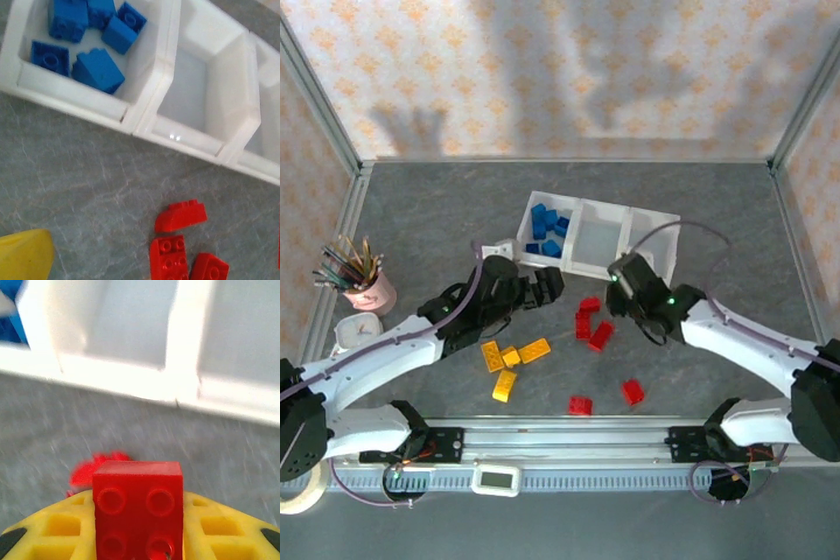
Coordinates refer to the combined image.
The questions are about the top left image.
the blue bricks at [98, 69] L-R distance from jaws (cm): left 7.6
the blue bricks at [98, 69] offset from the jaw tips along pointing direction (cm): 18.5
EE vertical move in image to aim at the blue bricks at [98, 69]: up
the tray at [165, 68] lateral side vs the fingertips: left
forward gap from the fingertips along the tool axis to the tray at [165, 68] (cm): 17.3
